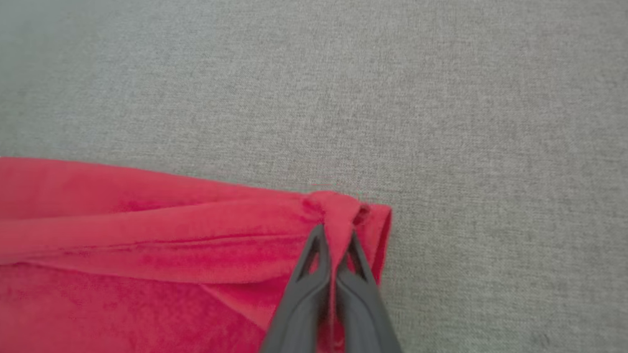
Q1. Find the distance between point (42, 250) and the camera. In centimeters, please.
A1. Approx. 13.9 cm

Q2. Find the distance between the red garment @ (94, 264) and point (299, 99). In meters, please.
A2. Approx. 0.123 m

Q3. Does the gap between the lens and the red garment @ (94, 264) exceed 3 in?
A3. Yes

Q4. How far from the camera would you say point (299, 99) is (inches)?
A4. Approx. 6.6 in

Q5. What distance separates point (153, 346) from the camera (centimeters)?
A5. Approx. 11.9 cm

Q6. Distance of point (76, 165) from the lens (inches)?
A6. Approx. 6.4 in

